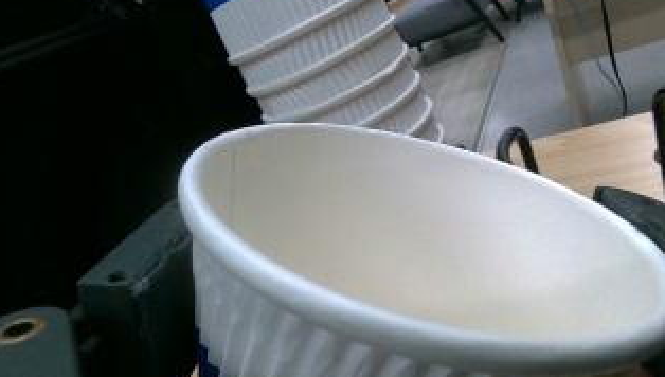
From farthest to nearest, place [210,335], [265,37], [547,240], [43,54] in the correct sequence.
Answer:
[43,54] → [265,37] → [547,240] → [210,335]

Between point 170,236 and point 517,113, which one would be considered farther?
point 517,113

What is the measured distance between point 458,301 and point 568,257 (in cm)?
2.5

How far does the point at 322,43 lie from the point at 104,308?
0.148m

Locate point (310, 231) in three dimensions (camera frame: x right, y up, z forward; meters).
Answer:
(-0.004, -0.009, 0.095)

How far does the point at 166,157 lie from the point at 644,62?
195.9 centimetres

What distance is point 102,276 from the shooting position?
0.210ft

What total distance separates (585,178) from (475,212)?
1.105ft

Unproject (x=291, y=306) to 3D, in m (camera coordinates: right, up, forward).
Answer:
(-0.004, -0.012, 0.048)

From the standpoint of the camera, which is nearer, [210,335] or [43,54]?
[210,335]

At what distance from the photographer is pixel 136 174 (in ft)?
4.259

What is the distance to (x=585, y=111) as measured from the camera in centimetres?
153.8

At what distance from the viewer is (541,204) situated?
9.3 centimetres

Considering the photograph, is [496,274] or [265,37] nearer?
[496,274]

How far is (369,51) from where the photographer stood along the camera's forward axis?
0.194 m

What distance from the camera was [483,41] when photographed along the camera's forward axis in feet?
10.733

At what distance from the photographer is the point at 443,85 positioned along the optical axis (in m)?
2.848

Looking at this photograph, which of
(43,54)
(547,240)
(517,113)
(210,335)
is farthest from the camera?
(517,113)

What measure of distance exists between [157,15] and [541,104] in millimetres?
1591

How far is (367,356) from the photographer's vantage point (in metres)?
0.046

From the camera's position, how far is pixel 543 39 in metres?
2.713

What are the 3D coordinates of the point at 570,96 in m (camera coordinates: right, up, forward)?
(0.794, 0.307, 1.471)

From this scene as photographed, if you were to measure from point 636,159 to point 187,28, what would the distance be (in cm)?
133.7
